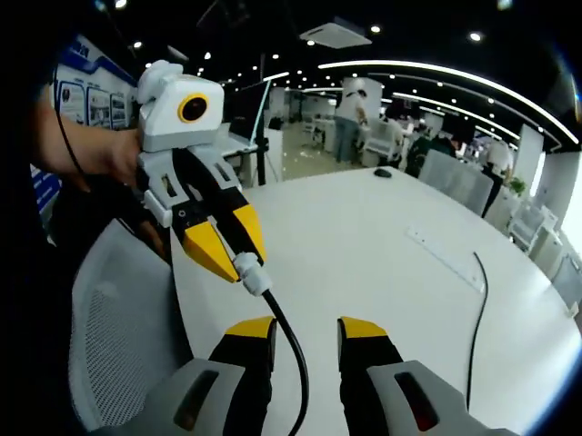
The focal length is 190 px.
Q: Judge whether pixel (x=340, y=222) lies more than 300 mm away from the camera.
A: Yes.
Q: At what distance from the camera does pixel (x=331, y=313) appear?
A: Approx. 29.5 cm.
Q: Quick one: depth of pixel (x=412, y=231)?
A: Approx. 51.9 cm.
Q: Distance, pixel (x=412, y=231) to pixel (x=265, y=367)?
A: Approx. 58.3 cm.
